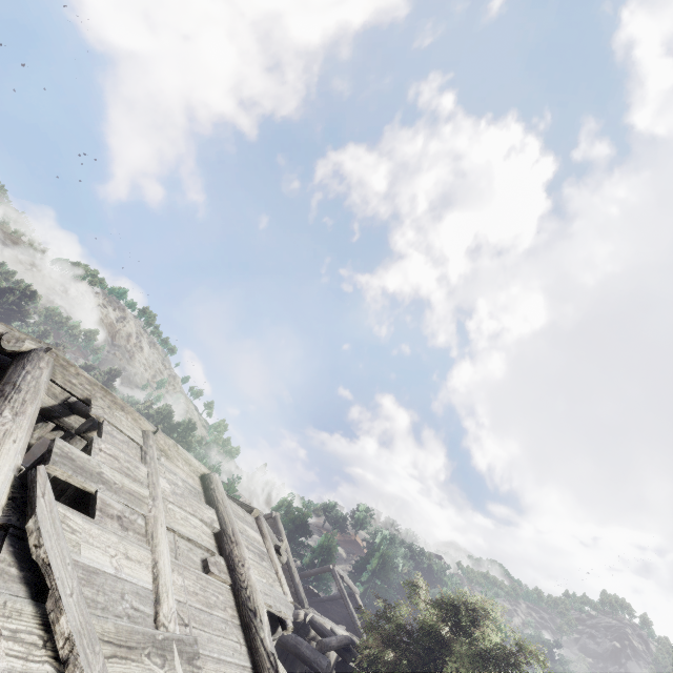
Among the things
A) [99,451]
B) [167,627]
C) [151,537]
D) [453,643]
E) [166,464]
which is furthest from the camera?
[453,643]

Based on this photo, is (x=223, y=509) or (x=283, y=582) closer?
(x=223, y=509)

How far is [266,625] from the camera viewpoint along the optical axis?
577 centimetres

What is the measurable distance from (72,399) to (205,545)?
6.85 m

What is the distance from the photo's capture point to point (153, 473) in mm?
6309

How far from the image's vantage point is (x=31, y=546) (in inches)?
128

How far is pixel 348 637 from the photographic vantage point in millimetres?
14797

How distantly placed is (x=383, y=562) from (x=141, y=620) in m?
46.5

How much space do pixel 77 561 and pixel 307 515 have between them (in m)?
44.3

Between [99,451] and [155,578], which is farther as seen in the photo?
[99,451]

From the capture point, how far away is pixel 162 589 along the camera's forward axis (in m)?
4.51

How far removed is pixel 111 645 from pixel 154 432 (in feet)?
14.9

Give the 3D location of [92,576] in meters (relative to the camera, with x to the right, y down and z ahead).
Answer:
(-2.76, 2.71, 3.80)

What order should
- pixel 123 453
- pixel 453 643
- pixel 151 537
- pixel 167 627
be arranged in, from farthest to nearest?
pixel 453 643, pixel 123 453, pixel 151 537, pixel 167 627

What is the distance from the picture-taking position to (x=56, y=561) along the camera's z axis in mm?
3328

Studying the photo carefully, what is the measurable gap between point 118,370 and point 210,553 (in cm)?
6716

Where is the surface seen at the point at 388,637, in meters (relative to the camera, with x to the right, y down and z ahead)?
(2.11, 12.21, 13.64)

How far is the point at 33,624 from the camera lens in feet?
9.59

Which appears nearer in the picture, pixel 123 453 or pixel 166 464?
pixel 123 453

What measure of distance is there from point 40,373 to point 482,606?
55.3 ft

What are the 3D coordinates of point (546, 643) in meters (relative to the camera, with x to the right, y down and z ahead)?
(41.58, 60.75, 66.69)

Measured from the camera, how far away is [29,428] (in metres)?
4.45

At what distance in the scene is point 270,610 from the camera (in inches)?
277
